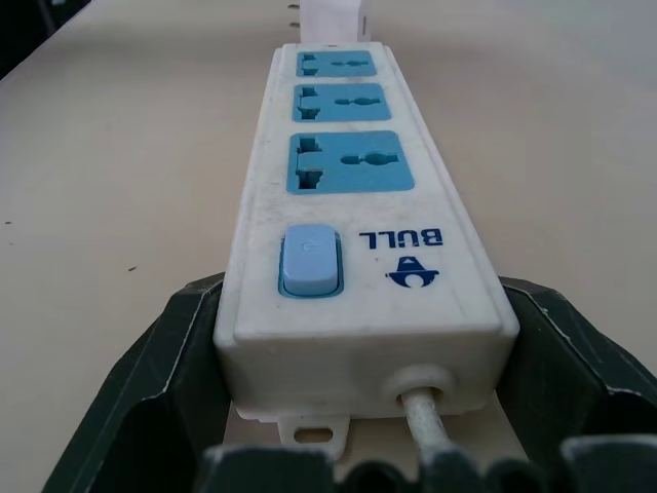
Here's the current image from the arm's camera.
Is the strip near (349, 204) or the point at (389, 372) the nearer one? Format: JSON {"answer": "point at (389, 372)"}
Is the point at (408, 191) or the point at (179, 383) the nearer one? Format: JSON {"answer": "point at (179, 383)"}
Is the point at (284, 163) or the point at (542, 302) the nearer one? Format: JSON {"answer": "point at (542, 302)"}
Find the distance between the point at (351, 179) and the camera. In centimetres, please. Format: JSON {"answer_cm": 10.4}
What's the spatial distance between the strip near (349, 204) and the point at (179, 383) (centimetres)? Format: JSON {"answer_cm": 5.5}
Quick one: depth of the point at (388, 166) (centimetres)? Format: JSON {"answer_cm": 10.8}
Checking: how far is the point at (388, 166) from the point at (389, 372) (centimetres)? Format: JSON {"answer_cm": 5.6}
